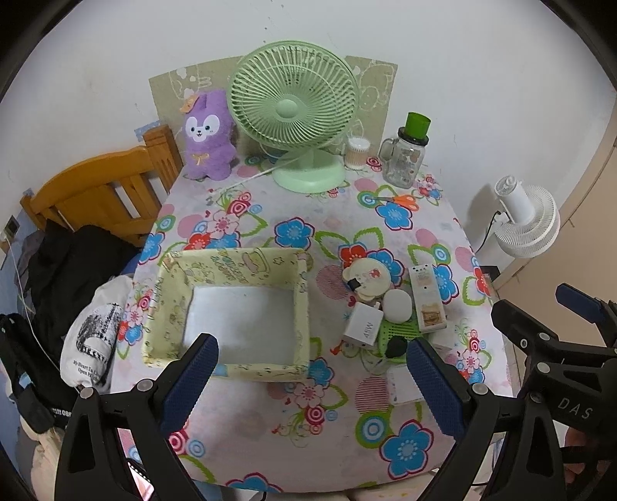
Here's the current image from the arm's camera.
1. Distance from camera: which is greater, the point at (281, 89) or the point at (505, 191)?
the point at (505, 191)
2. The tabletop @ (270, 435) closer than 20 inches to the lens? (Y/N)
Y
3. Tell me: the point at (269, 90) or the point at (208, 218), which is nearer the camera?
the point at (269, 90)
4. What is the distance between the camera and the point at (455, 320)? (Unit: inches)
13.9 inches
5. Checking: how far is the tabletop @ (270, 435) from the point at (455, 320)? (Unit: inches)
13.7 inches
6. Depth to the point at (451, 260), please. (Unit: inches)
16.6 inches
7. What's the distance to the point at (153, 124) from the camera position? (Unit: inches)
17.4 inches
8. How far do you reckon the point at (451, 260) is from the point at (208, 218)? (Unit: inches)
20.0 inches
